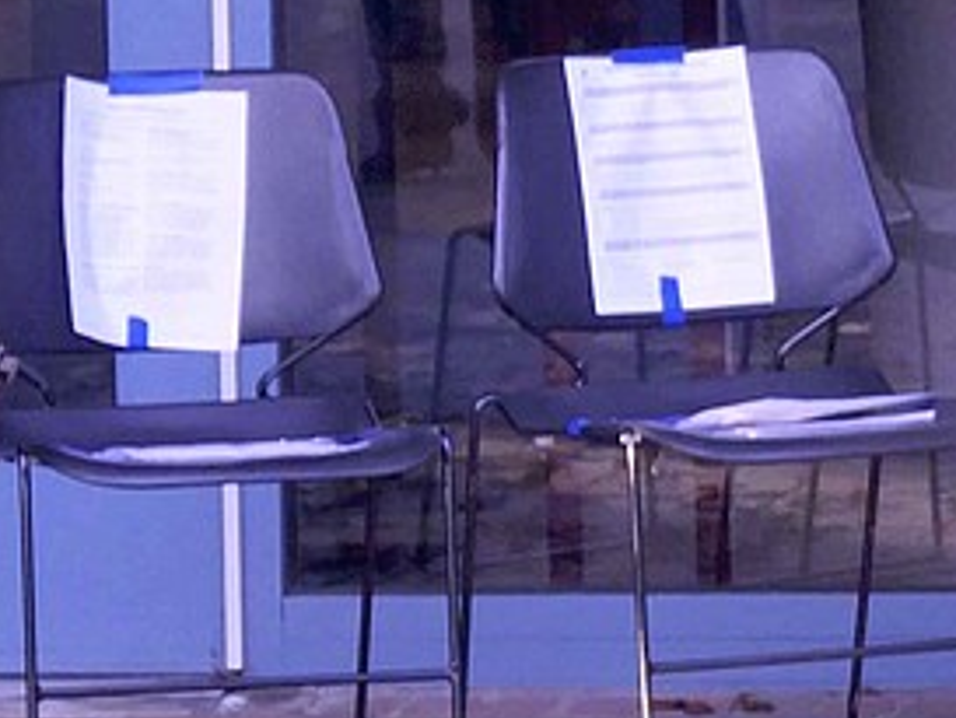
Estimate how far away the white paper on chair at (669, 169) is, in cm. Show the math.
Opposite edges: (647, 55), (680, 323)
Physical span ≈ 33.5 cm
Span in the image = √((680 - 647)² + (323 - 55)²) = 270 px
Focal length ≈ 9750 px
Distance = focal length × physical span / span in the image = 9750 × 33.5 / 270 = 1209.7 cm
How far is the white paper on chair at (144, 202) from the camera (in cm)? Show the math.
Opposite edges: (156, 80), (156, 353)
Physical span ≈ 33.9 cm
Span in the image = 353 - 80 = 273 px
Distance = focal length × physical span / span in the image = 9750 × 33.9 / 273 = 1210.7 cm
